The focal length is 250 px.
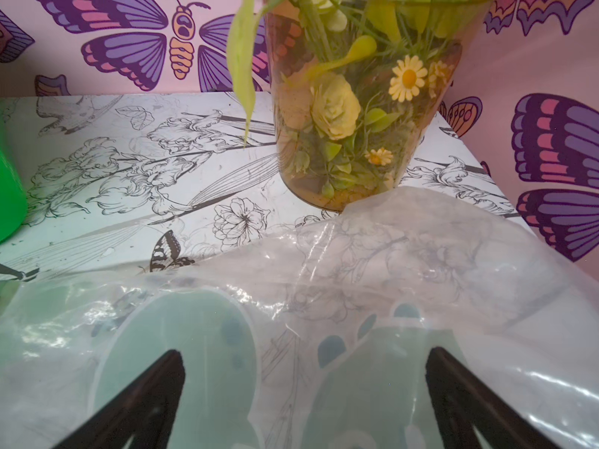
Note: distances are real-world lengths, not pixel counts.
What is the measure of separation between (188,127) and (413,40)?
0.939 ft

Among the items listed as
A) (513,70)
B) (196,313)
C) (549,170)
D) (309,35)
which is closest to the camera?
(309,35)

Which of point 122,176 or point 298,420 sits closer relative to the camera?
point 298,420

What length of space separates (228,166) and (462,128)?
361 mm

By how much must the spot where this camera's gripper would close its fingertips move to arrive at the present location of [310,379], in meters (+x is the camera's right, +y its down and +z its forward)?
(0.005, 0.049, 0.078)

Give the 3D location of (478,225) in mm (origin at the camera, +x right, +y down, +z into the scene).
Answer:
(184, 1, 255)

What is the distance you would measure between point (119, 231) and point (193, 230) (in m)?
0.066

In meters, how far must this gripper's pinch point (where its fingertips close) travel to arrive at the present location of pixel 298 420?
0.092

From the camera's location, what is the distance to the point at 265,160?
30.2 cm

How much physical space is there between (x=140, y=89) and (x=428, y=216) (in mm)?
462

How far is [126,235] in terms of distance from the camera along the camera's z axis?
0.235 m

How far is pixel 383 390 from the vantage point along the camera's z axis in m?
0.171

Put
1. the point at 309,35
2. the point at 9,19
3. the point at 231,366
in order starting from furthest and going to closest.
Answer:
the point at 9,19
the point at 231,366
the point at 309,35

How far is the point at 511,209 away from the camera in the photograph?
0.880ft

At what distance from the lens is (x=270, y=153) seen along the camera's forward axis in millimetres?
310

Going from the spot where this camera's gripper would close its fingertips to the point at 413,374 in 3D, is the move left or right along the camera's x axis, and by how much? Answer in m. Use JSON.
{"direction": "right", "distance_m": 0.077}

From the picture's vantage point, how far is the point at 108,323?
19.0 cm

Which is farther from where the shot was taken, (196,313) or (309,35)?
(196,313)

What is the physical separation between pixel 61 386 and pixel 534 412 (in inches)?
12.18

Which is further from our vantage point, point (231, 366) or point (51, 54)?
point (51, 54)

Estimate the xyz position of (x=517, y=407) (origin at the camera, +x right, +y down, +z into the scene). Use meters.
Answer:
(0.145, 0.113, 0.167)

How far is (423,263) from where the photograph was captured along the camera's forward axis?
22.8 cm

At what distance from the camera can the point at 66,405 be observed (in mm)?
161

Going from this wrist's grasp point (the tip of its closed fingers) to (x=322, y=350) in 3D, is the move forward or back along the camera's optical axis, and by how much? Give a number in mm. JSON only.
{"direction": "forward", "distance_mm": 88}

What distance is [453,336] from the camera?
192mm

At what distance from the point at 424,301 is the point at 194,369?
0.594 feet

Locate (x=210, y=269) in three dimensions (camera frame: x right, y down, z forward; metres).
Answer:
(-0.076, 0.036, 0.218)
